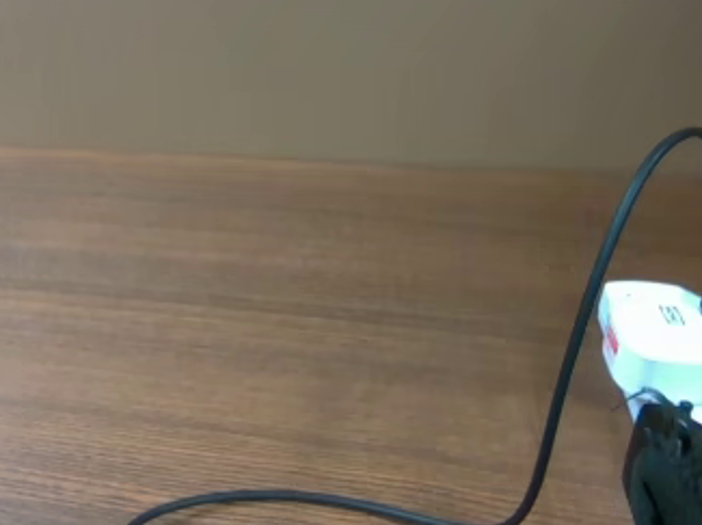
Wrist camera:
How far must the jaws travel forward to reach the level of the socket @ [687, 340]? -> 0.189 metres
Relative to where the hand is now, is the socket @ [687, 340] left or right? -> Right
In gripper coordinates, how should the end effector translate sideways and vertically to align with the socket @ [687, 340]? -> Right by 0.181 metres, down by 0.129 metres
